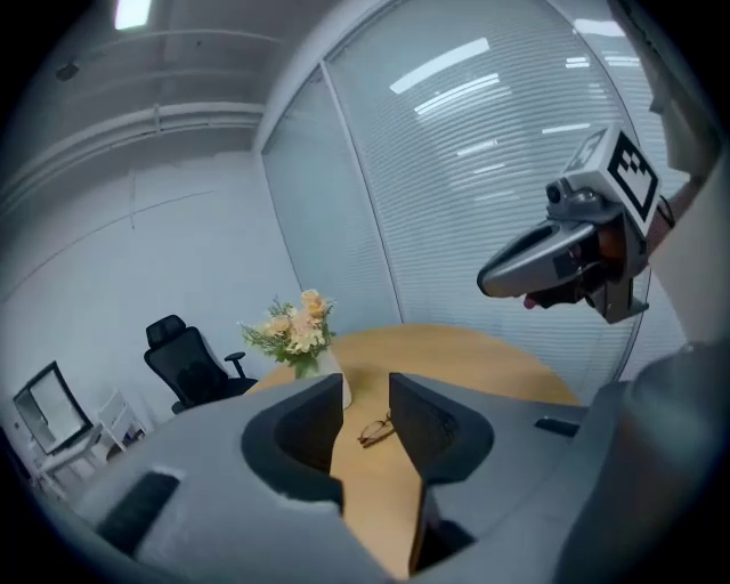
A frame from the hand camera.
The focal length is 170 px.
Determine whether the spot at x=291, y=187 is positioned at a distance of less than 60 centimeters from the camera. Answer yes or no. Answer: No.
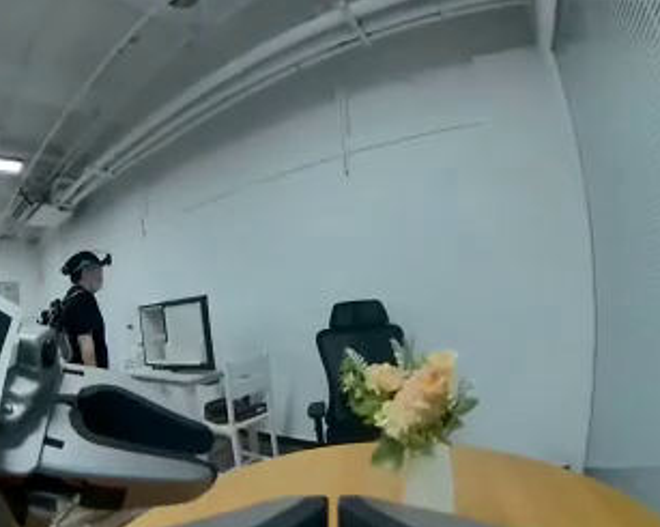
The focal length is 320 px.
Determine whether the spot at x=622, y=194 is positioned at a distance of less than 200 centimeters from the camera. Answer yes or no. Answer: Yes.
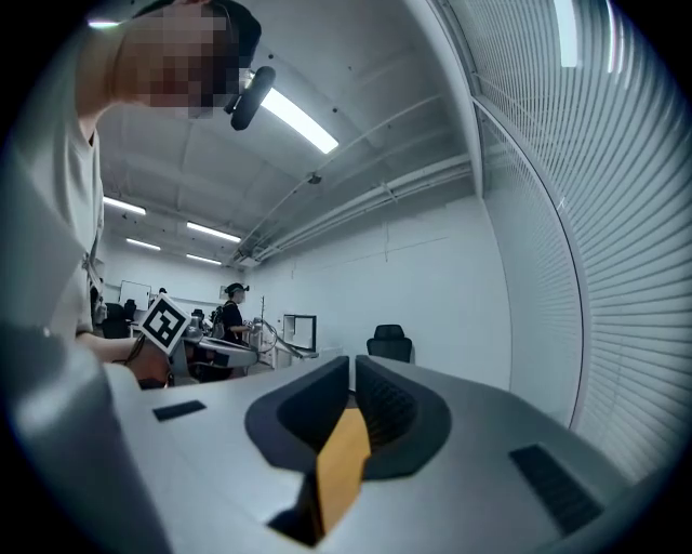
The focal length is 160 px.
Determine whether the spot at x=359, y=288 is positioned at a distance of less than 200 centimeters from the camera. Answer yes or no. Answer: No.
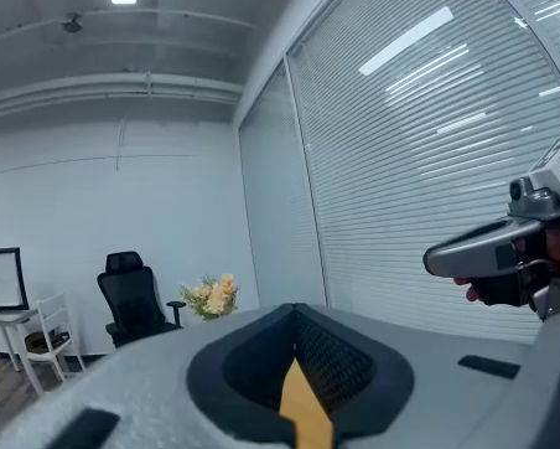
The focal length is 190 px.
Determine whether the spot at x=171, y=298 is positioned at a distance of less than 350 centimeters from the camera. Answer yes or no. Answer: Yes.
